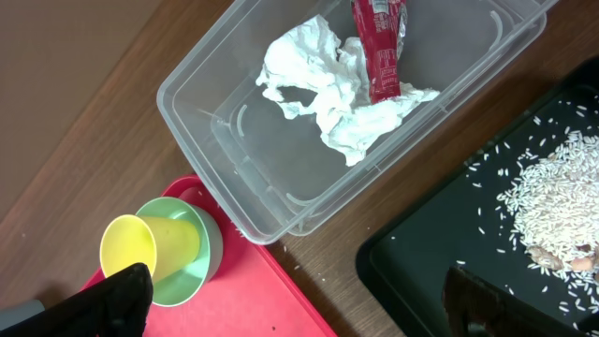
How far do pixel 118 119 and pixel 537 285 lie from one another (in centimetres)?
53.4

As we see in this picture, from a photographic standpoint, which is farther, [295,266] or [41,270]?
[41,270]

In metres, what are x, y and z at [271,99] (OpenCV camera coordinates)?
(-0.028, -0.076, 0.341)

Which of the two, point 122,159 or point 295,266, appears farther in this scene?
point 122,159

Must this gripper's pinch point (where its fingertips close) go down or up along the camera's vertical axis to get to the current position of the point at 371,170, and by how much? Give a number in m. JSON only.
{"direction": "up", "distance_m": 0.032}

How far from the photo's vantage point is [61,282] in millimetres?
452

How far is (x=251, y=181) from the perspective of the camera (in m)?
0.351

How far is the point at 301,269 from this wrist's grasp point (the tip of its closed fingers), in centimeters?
24.8

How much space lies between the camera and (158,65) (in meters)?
0.426

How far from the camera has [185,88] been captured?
0.977 ft

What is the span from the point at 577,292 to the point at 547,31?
0.753 feet

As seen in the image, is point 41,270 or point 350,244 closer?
point 350,244

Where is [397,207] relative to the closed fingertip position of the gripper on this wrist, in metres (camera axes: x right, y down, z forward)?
(0.101, 0.005, 0.209)

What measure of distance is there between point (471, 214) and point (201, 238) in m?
0.291

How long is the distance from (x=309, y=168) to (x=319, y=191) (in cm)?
2.7

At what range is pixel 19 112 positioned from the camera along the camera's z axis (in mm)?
411

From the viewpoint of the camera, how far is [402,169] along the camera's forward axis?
0.305 m

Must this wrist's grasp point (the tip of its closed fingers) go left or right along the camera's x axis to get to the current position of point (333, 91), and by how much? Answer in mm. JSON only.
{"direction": "right", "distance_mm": 36}

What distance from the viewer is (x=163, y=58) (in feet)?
1.392

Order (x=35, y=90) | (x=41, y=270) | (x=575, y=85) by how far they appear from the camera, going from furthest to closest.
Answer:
(x=41, y=270) > (x=35, y=90) > (x=575, y=85)

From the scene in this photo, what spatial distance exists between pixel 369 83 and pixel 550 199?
18.9 cm

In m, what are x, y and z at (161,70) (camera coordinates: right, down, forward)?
(-0.190, -0.136, 0.424)

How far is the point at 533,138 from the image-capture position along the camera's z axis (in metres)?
0.269

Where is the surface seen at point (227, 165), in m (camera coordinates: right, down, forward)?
(-0.079, -0.003, 0.350)

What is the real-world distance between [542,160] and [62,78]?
1.881 feet

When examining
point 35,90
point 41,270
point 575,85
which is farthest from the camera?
point 41,270

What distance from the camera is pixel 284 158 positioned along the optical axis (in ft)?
1.133
